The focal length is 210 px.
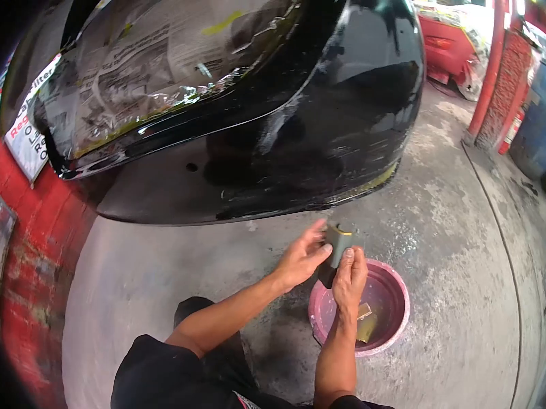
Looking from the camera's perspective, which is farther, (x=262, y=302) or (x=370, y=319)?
(x=370, y=319)

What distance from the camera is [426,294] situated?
0.583 meters

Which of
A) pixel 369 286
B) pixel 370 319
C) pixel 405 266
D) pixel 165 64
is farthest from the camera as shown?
pixel 405 266

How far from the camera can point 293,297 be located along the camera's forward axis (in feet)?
2.399

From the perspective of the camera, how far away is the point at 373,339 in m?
0.453

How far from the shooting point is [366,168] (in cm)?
40.5

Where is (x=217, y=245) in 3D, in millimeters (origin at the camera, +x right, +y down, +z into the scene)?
(-253, 183, 911)

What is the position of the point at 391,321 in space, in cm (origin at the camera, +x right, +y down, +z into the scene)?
(32.8, 33.5, 45.4)

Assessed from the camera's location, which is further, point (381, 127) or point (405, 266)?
point (405, 266)

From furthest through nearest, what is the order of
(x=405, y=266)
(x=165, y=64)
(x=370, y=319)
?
(x=405, y=266)
(x=370, y=319)
(x=165, y=64)

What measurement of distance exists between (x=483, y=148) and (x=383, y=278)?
1.338 metres

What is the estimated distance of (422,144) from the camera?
41.99 inches

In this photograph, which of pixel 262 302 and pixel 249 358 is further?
pixel 249 358

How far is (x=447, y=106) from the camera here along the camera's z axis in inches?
52.84

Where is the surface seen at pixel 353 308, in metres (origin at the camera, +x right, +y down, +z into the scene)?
(0.144, 0.191, 0.328)

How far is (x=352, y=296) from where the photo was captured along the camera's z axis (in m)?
0.324

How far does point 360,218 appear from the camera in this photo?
863 millimetres

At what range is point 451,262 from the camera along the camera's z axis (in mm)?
619

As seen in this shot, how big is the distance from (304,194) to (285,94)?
0.236 meters

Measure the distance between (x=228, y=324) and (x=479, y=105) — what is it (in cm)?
174.4

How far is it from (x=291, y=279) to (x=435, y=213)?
2.899ft

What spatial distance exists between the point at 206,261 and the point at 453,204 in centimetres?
125.4

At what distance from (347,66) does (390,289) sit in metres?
0.576
